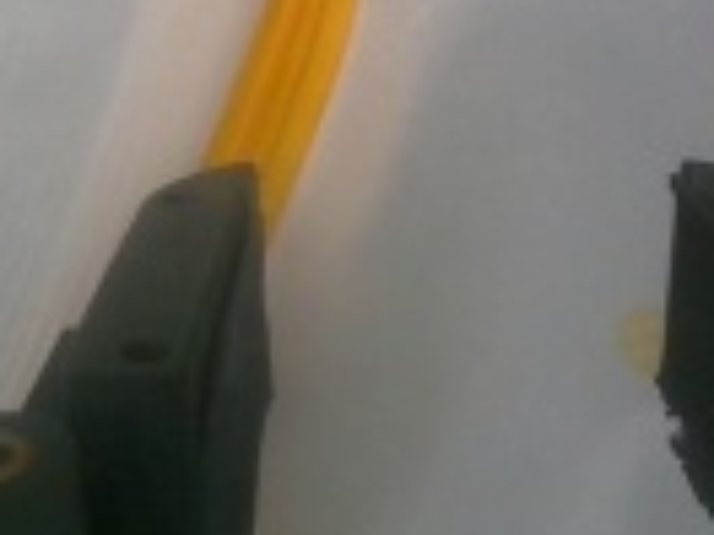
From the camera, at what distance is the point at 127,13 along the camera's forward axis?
4.54 inches

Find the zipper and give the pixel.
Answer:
(300, 24)

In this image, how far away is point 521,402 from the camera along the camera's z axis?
163 mm

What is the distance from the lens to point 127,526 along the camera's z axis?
73mm

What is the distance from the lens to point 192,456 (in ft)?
0.238

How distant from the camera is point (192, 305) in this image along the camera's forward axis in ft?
0.258

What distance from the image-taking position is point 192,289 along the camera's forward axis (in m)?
0.081

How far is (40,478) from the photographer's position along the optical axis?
6.7 cm

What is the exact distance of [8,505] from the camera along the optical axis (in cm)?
6.5
